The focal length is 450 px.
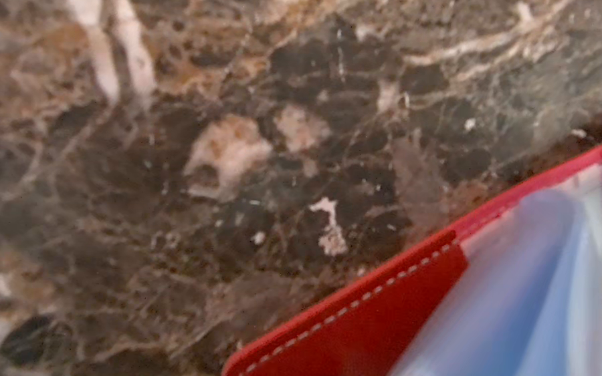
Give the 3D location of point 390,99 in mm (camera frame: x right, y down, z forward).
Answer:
(19, -18, 94)

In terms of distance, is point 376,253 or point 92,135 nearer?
point 92,135

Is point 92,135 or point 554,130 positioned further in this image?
point 554,130

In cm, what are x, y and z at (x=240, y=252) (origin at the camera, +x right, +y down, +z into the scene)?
(-1.2, 1.2, 9.1)

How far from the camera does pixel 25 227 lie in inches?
3.13

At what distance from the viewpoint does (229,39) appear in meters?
0.083

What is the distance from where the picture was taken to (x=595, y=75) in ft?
0.359

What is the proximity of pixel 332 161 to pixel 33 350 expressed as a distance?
6.3 cm

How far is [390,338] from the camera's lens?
0.099m

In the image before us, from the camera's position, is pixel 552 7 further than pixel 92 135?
Yes

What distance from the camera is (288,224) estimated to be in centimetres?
9.3

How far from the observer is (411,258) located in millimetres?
99

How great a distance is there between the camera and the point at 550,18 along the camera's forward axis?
10.3 centimetres

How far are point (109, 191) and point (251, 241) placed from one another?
2.7 cm

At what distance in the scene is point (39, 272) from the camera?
8.1cm

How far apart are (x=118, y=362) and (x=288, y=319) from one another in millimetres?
33

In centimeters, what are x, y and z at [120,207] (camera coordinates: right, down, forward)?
(-3.2, 0.3, 8.3)

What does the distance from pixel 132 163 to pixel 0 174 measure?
20 millimetres

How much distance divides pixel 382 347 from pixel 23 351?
68mm

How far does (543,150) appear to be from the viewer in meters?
0.108
